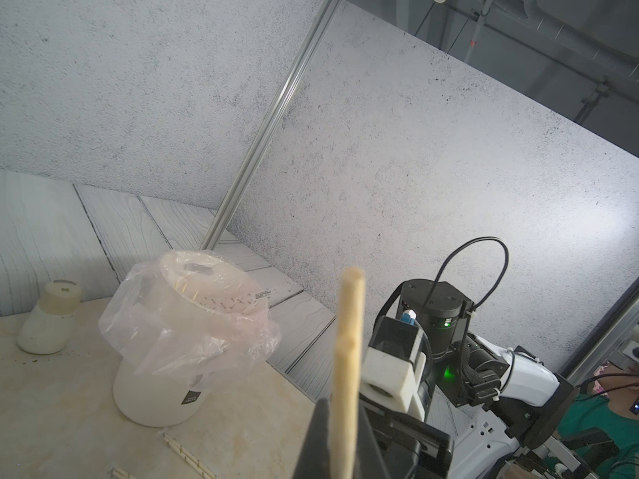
Compute the depth of point (78, 250) in camera coordinates. (in inches) Round it.
=> 22 inches
Tell me the distance between the camera and the bin at (145, 394). (in inches) Round it.
=> 17 inches
What's the straight distance from point (407, 363) over to the bin at (145, 394) in inches? Round it.
=> 18 inches
